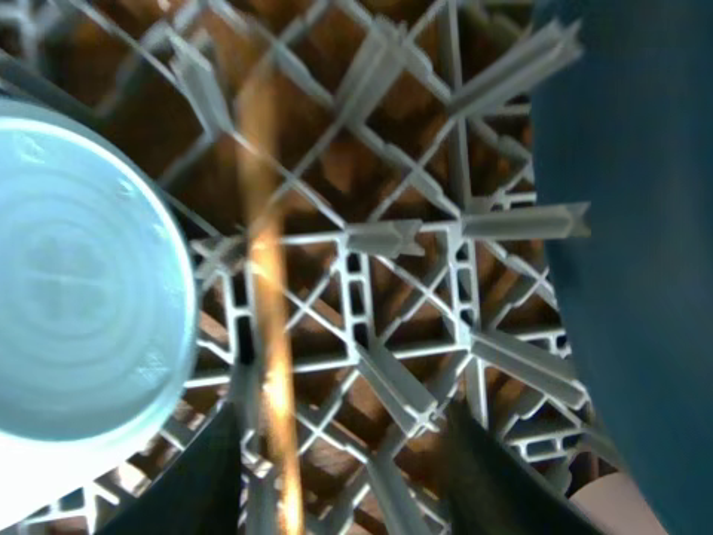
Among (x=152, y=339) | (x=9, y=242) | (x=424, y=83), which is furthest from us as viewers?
(x=424, y=83)

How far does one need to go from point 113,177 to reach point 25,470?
0.252ft

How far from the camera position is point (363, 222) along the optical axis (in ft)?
0.697

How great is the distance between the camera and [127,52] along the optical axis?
0.192 meters

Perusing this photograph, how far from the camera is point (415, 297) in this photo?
0.215 metres

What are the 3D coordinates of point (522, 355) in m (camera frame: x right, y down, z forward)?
(0.072, 0.038, 0.210)

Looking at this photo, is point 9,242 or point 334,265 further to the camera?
point 334,265

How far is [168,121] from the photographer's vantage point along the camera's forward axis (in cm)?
19.8

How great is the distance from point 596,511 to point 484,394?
0.217 ft

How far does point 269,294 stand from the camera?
0.670 feet

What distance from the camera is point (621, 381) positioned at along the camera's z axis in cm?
14.6

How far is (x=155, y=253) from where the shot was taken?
0.142 metres

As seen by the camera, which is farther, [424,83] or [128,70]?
[424,83]

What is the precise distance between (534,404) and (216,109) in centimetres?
18.7

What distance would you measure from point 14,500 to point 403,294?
15.5 centimetres

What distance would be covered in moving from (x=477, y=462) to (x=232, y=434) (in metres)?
0.038

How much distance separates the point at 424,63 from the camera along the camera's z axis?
0.687 feet

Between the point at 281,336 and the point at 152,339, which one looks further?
the point at 281,336

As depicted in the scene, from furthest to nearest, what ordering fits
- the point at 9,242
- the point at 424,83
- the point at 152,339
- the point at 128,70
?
the point at 424,83 → the point at 128,70 → the point at 152,339 → the point at 9,242

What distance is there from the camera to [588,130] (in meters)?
0.157

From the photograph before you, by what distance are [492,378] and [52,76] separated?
0.759 feet

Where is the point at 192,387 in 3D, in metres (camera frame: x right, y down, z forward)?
(-0.070, 0.051, 0.204)

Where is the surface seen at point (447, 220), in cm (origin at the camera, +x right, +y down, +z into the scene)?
(4.1, -2.1, 21.7)
